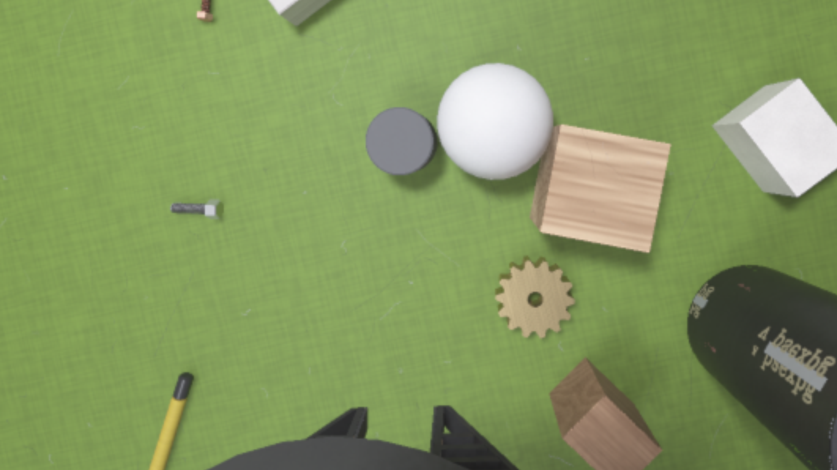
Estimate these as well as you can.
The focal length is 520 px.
left/right distance from the fingertips to the gear
Use cm. A rough figure will do.
=> right by 6 cm
Give the two-axis move, ignoring depth, that centers the gripper on the block at (x=602, y=425). Use cm. A rough figure will do.
=> right by 8 cm, down by 6 cm
Distance from the jaw tips to the ball along the approach axis, in cm? A rough figure will do.
=> 9 cm
Which direction and how far sideways to align the fingertips with the block at (x=599, y=186), in cm? A rough figure will do.
=> right by 8 cm
which way to nudge the arm for the cylinder at (x=401, y=141), left or right
=> left
